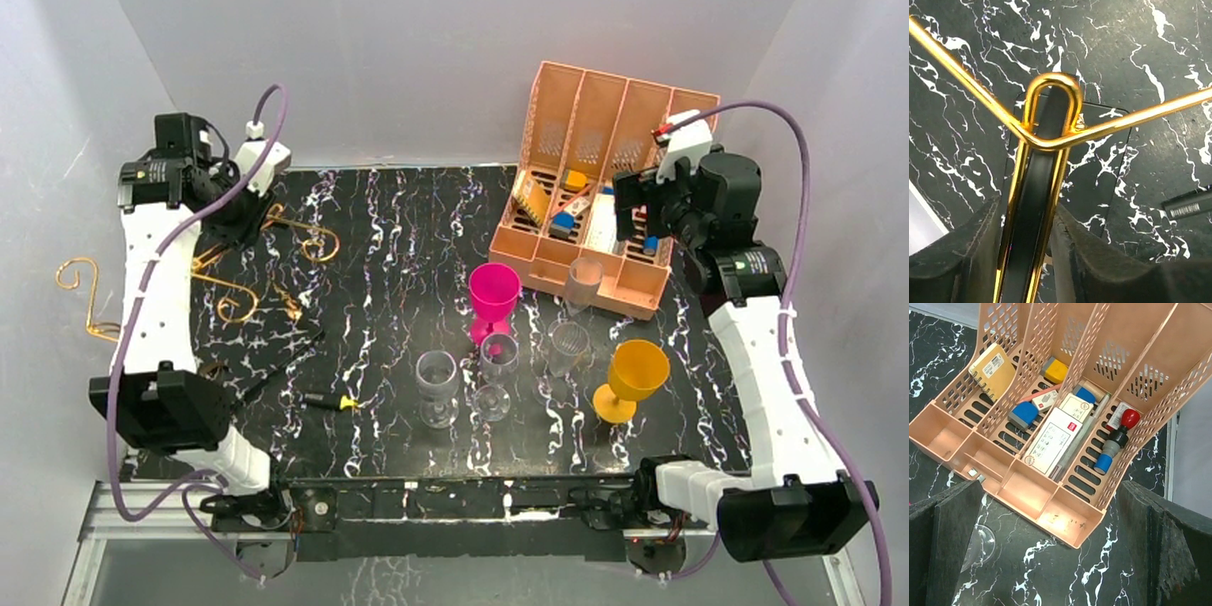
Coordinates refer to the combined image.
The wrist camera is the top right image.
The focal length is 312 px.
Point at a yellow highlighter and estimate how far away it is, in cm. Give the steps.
Location: (1209, 198)
Endpoints: (1205, 187), (1211, 211)
Apparent span = √((1211 − 1205)² + (211 − 187)²) = 25 px
Real span ≈ 2.9 cm
Distance from the camera = focal length × real span / apparent span = 312 × 2.9 / 25 = 36.2 cm
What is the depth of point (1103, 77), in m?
0.361
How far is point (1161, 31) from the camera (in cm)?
33.6
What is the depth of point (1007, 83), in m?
0.384
